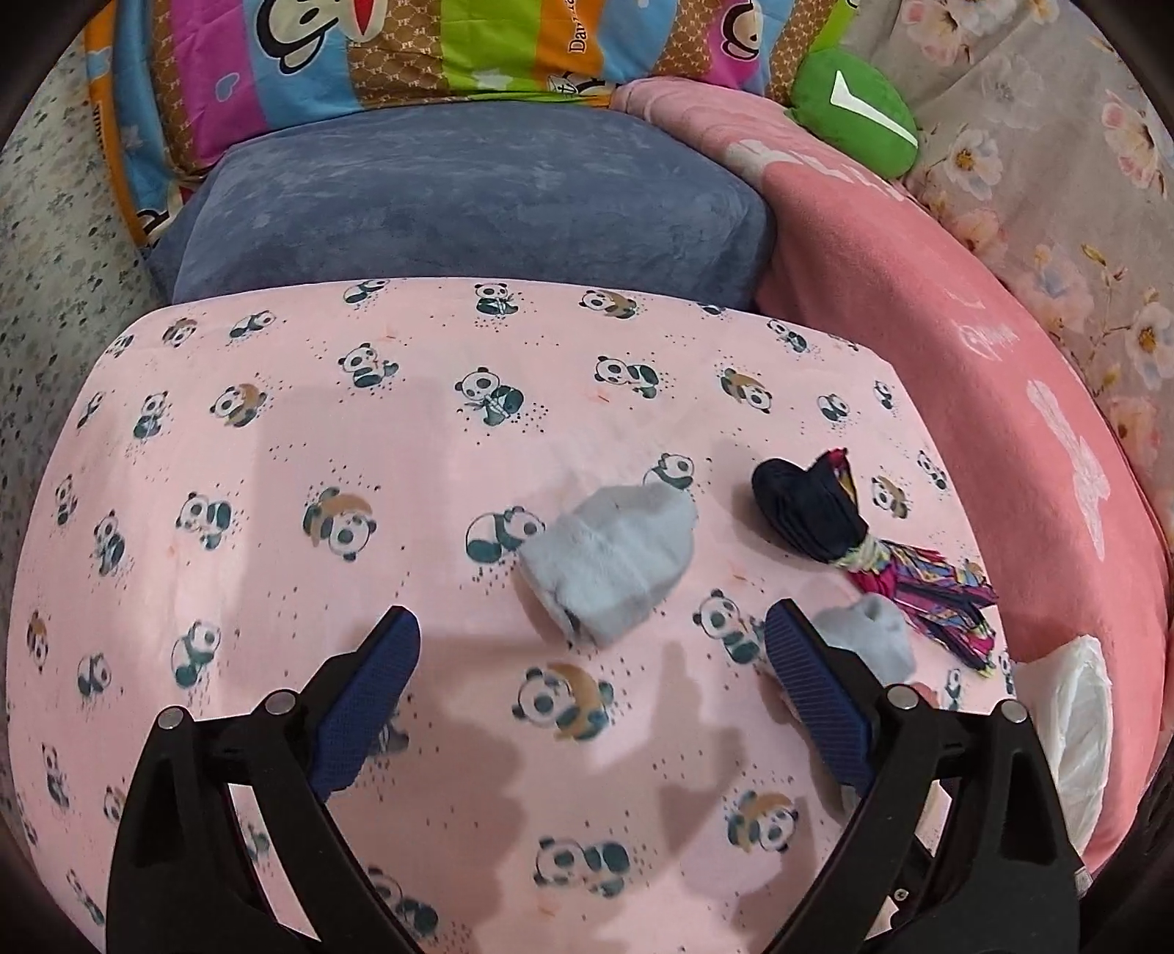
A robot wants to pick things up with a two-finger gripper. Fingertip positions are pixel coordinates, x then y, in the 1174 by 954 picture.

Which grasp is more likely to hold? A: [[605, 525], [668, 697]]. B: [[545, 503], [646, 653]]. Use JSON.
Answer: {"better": "B", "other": "finger_hits_object"}

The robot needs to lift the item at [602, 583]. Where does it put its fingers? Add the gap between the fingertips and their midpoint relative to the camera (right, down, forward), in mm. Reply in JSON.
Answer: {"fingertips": [[484, 548], [702, 578]], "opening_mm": 80, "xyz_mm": [3, 31, 157]}

